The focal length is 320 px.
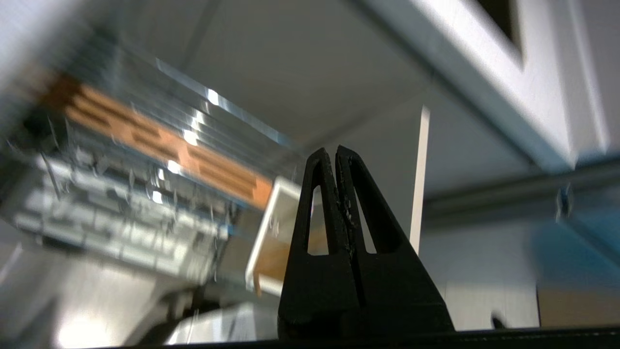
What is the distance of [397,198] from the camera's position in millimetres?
396
